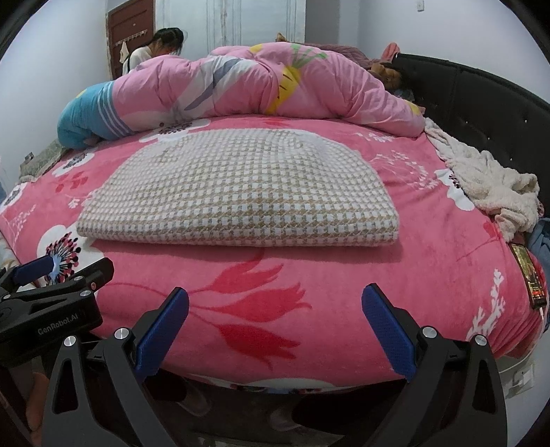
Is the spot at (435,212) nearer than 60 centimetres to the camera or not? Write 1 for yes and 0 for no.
1
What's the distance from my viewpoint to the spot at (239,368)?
Roughly 18.3 centimetres
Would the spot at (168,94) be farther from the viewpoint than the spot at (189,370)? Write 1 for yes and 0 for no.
1
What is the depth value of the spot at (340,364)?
Roughly 17.4 centimetres
